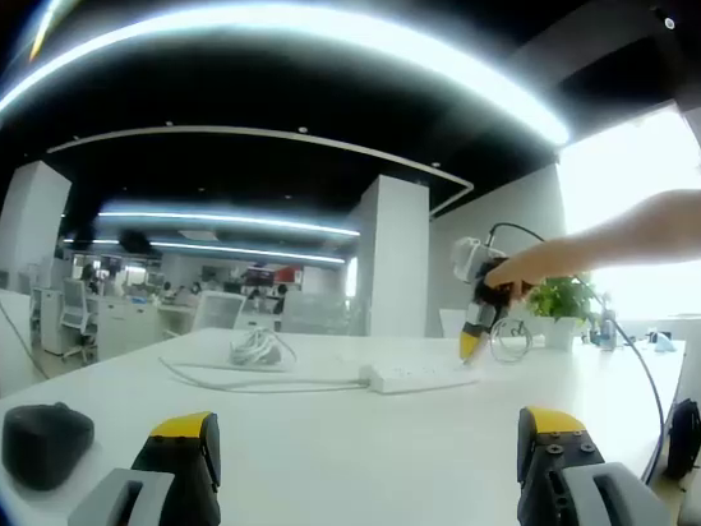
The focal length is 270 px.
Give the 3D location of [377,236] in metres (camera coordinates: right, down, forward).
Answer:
(0.313, -0.308, 3.153)

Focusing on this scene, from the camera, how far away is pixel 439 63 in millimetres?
1497

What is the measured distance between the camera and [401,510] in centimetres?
10.3

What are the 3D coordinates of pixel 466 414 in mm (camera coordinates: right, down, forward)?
(131, 168, 248)

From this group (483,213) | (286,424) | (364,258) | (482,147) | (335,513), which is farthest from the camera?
(364,258)

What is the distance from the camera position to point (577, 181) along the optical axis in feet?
5.144

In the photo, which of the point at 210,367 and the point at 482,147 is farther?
the point at 482,147

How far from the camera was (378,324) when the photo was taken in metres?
2.987

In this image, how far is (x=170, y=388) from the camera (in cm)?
23.2

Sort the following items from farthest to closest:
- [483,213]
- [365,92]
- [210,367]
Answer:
[483,213]
[365,92]
[210,367]

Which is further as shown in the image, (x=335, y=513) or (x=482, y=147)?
(x=482, y=147)

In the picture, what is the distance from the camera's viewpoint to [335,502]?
11.0cm

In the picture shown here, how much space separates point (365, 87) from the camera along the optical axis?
6.526 ft

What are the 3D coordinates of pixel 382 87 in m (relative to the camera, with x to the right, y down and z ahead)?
(0.253, -1.519, 1.956)

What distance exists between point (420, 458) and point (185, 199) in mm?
4855

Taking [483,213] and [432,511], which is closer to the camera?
[432,511]

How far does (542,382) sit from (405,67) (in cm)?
223.1

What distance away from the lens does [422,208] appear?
3.435 m

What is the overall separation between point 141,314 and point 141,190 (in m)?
2.976

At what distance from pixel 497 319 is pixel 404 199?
310.6cm

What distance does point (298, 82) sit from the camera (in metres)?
1.991

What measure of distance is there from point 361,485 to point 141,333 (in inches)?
101.41

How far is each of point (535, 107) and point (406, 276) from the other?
235.4 centimetres
